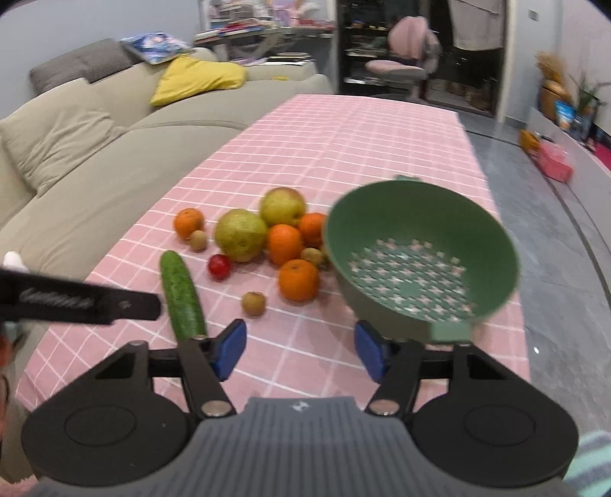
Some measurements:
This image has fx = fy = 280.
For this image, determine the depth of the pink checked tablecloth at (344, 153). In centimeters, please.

approx. 55.2 cm

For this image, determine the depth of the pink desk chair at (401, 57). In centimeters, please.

approx. 186.9 cm

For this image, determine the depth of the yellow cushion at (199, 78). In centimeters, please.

approx. 109.7 cm

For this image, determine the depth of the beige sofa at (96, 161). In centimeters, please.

approx. 66.6 cm

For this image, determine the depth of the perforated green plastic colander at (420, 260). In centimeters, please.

approx. 33.1 cm

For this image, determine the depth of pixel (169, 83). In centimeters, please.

approx. 107.6 cm

